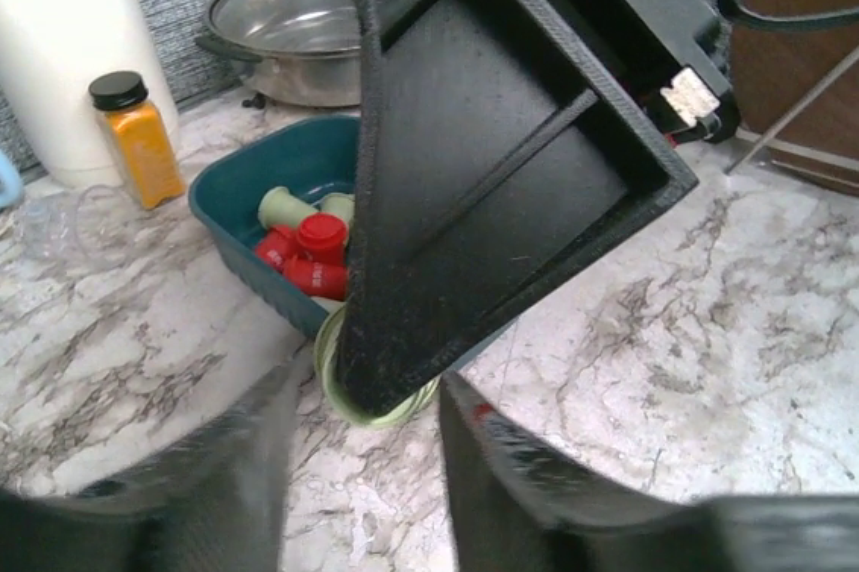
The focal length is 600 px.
Input: If a hand at the photo's centre retreats from the spice jar, does it go right or left?
A: left
B: right
Output: B
Input: Which side, right or left, should the arm veer to avoid clipping the white jug?
A: left
B: right
Output: B
